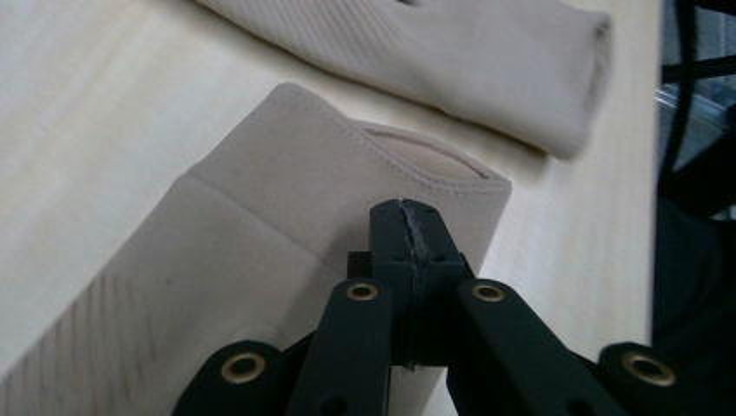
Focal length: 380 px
**Question:** In the actual world, the beige knitted glove @ [287, 260] is how far from pixel [292, 222]?
**Answer:** around 0.4 inches

**Question:** Please give distance of pixel [518, 84] from pixel [25, 196].
**Answer:** around 6.6 inches

**Question:** Which one is closer up, pixel [292, 222] or pixel [518, 84]?
**Answer:** pixel [292, 222]

**Question:** When you look at this picture and think about how far things are from the camera, which would you say is nearer, pixel [91, 302] or pixel [415, 80]?
**Answer:** pixel [91, 302]

